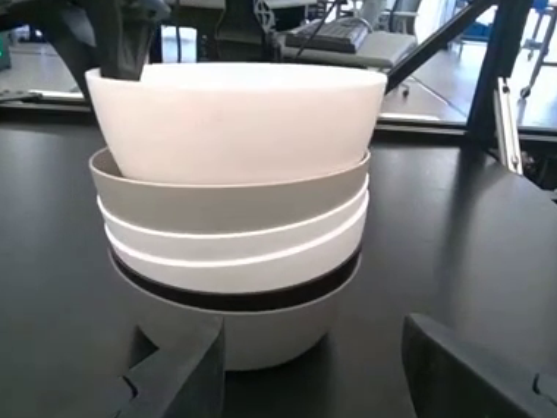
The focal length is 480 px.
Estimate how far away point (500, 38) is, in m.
0.664
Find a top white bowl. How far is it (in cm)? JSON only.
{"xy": [219, 122], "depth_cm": 18.9}
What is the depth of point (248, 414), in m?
0.266
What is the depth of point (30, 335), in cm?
30.7
